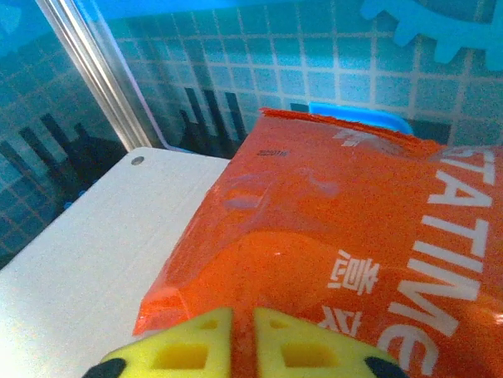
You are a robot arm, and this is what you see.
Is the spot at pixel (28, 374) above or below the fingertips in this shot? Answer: below
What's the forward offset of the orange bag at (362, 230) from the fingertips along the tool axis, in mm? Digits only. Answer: 24
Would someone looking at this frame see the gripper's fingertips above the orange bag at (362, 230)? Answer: no
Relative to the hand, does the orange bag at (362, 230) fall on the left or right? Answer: right
